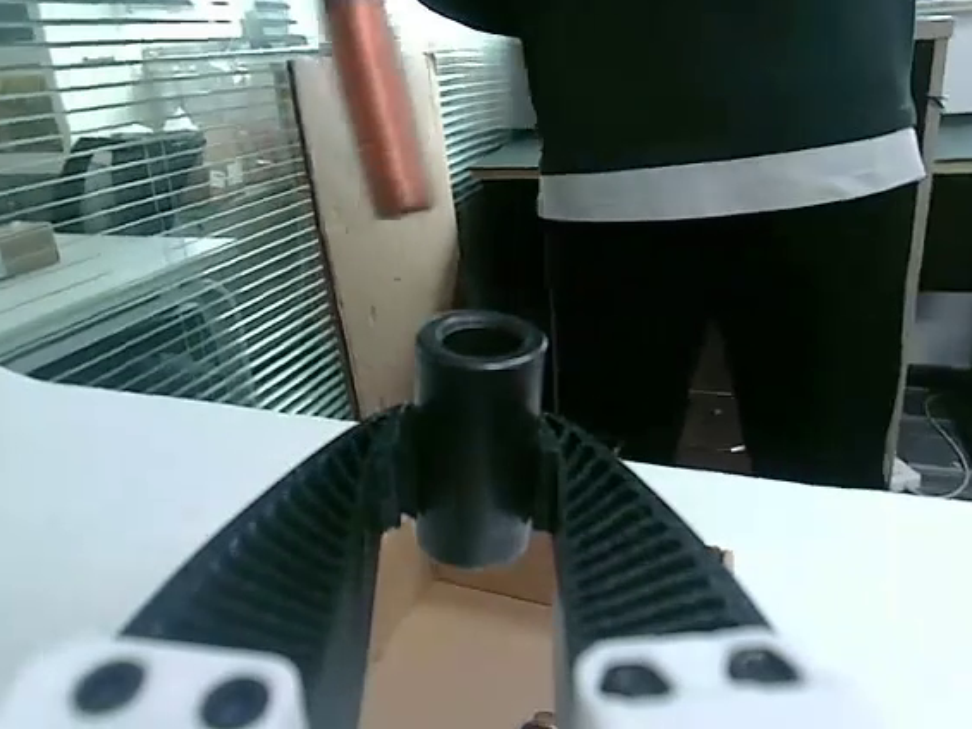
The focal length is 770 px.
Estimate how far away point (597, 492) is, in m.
0.111
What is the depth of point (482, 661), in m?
0.366
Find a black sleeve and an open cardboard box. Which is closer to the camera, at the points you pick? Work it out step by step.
Black sleeve: at (480, 420), depth ≈ 12.4 cm
Open cardboard box: at (449, 669), depth ≈ 36.3 cm
Depths: 12.4 < 36.3
Answer: black sleeve
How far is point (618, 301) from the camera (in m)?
0.896
